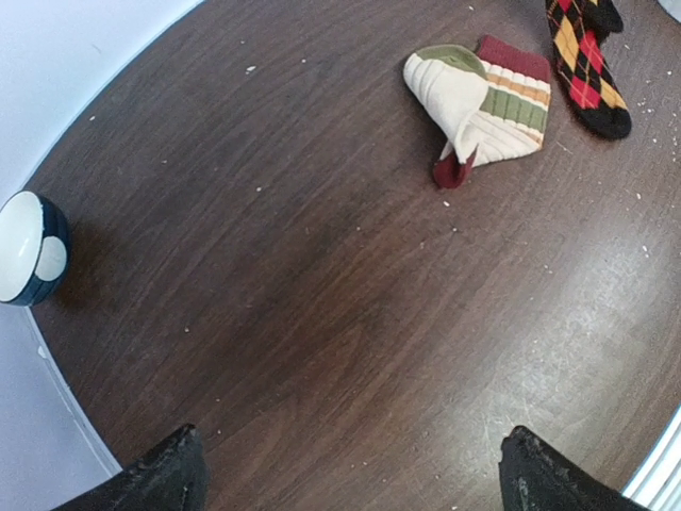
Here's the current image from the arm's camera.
Prompt: Tell me the distance from the viewpoint to the surface at (198,49). Give it in inches. No need to be exact. Tell me briefly.
Response: About 13 inches.

Prompt: Tell me the distance from the viewpoint to the surface at (643,315). Give it in inches. No need to be exact. Tell me briefly.
Response: About 9 inches.

Prompt: Tell me the distance from the viewpoint to the surface at (519,53). Give it in inches. No need to be exact. Tell me briefly.
Response: About 12 inches.

Prompt: Tell me the distance from the viewpoint to the surface at (638,245). Give it in inches. No need to be exact. Tell me briefly.
Response: About 10 inches.

Prompt: Tell me the distance from the viewpoint to the surface at (254,14). Give it in inches. No need to be exact. Tell me briefly.
Response: About 13 inches.

Prompt: Tell me the distance from the viewpoint to the surface at (111,103). Give it in inches. No need to be exact. Tell me briefly.
Response: About 13 inches.

